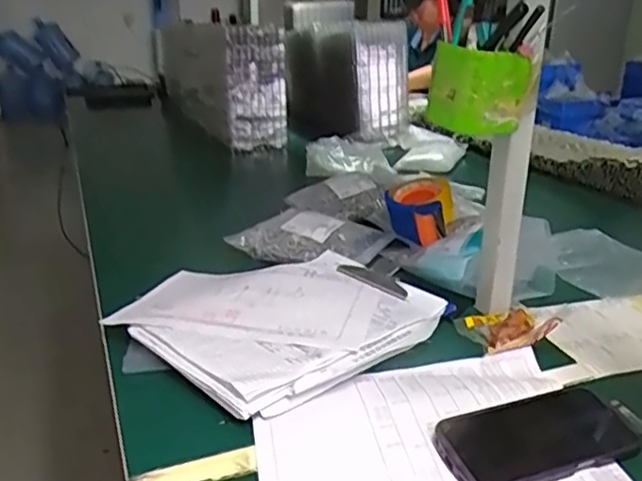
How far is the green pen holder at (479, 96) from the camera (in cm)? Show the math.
Edges: (432, 68), (532, 83)
True span ≈ 10.3 cm
Apparent span = √((532 - 432)² + (83 - 68)²) = 101 px
Focal length ≈ 640 px
Distance from the camera = focal length · true span / apparent span = 640 · 10.3 / 101 = 65.3 cm
